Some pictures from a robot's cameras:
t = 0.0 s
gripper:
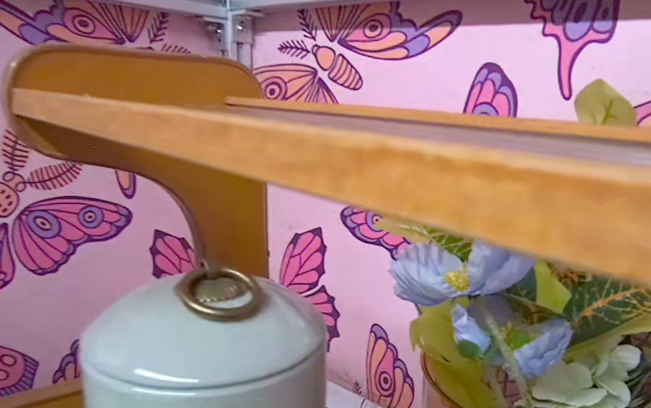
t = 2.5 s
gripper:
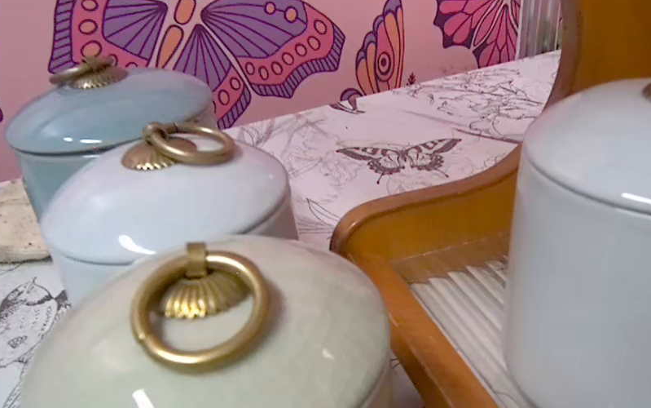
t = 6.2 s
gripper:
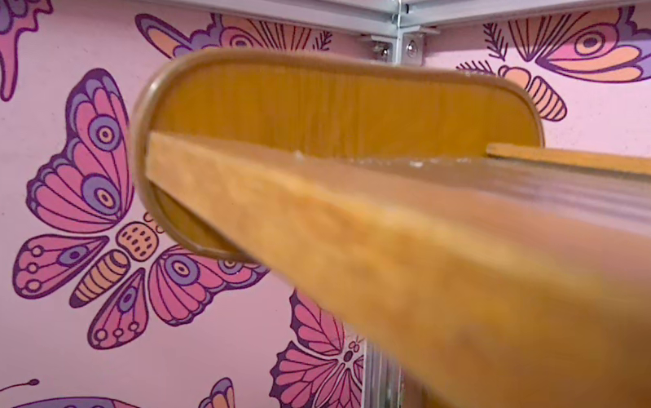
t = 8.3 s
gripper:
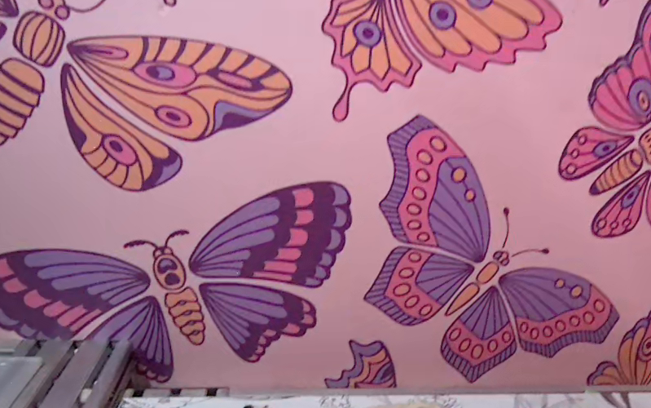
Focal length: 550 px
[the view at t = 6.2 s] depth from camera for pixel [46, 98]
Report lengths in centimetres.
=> about 43.8 centimeters
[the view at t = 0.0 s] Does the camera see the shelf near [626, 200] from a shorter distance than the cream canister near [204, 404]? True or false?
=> true
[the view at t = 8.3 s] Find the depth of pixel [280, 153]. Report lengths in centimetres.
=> about 47.4 centimeters
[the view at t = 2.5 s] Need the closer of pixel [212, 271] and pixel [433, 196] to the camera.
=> pixel [212, 271]
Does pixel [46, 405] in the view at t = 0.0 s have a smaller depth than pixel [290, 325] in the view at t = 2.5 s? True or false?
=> false
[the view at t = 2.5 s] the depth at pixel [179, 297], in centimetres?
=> about 10.6 centimeters
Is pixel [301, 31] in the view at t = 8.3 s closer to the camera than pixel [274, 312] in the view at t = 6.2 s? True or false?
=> true
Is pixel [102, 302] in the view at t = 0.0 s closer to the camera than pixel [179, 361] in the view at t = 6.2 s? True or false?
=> false
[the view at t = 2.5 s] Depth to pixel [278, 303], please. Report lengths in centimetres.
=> about 10.3 centimeters
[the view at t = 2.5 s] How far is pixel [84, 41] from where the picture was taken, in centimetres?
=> about 50.1 centimeters
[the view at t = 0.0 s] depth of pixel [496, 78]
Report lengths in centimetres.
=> about 49.0 centimeters
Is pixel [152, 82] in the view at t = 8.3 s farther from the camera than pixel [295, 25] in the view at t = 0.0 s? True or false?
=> false
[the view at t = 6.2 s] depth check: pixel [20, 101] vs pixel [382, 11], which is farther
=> pixel [382, 11]
